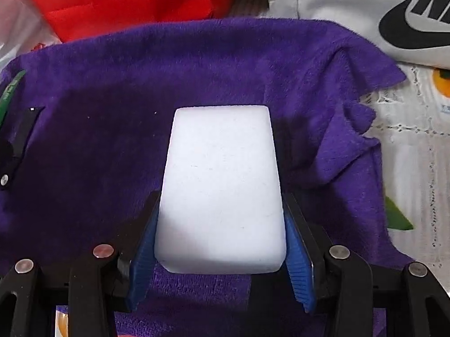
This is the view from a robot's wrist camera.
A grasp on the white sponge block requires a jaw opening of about 49 mm.
